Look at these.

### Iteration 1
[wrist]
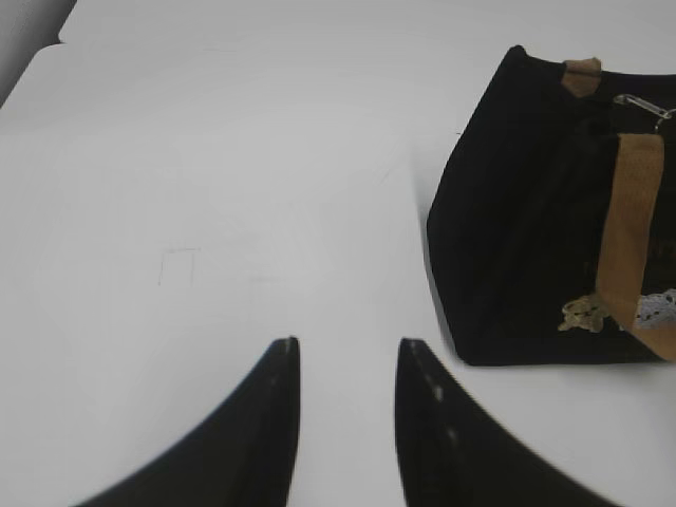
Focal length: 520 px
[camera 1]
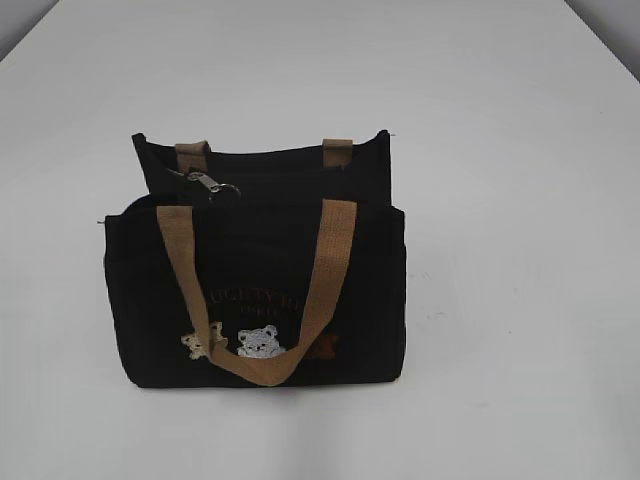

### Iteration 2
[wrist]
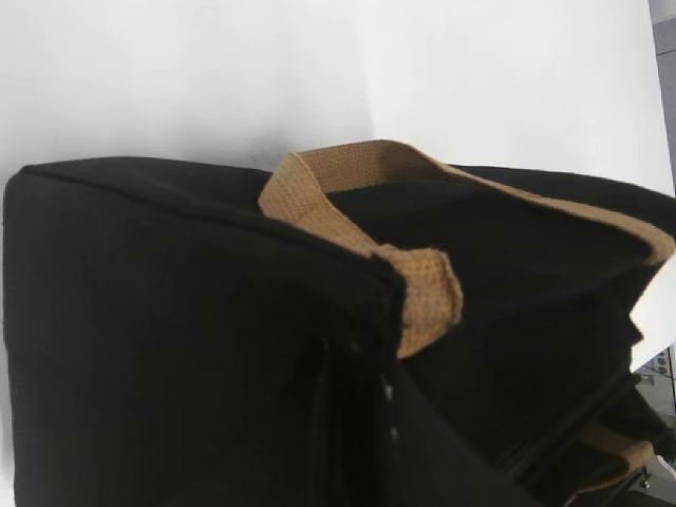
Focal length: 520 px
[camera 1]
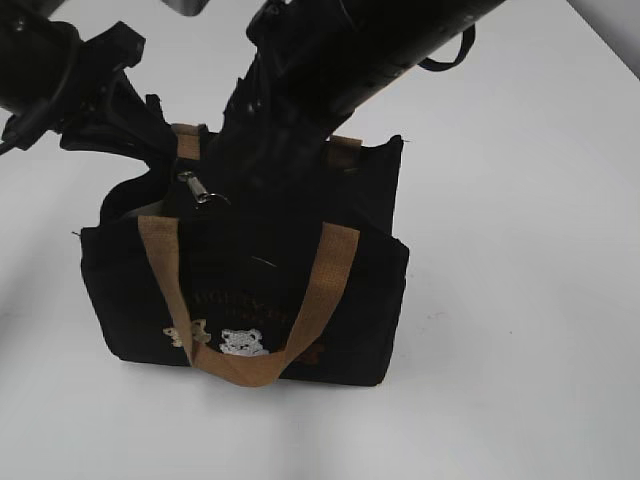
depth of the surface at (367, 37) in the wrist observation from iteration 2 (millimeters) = 280
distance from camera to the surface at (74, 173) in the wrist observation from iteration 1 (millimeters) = 387
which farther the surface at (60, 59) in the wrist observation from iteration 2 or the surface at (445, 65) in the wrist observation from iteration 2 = surface at (445, 65) in the wrist observation from iteration 2
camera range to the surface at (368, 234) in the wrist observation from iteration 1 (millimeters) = 356
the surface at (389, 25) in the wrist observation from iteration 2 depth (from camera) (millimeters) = 290
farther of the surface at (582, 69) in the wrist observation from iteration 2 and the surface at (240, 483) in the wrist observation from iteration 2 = surface at (582, 69) in the wrist observation from iteration 2
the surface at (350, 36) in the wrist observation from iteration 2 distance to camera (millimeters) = 272
